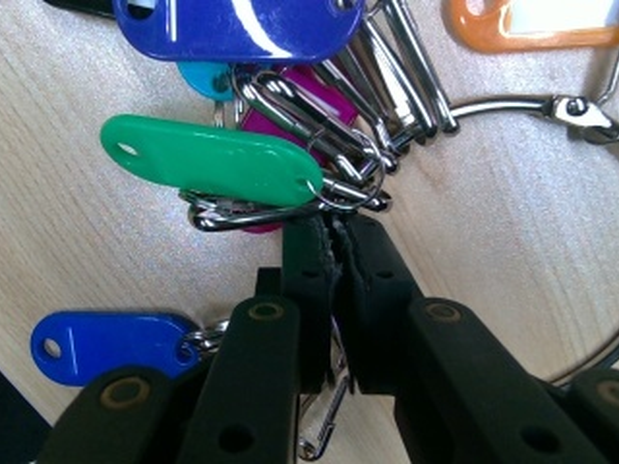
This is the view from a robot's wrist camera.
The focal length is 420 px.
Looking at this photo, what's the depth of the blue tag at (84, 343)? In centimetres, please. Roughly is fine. It's about 12 centimetres away.
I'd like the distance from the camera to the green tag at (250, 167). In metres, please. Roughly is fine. Maybe 0.08 metres.
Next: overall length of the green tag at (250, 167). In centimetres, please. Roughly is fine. My estimate is 5 centimetres.
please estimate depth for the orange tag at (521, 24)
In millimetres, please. I'd estimate 88 millimetres.
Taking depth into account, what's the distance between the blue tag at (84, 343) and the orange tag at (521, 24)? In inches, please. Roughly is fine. roughly 5 inches
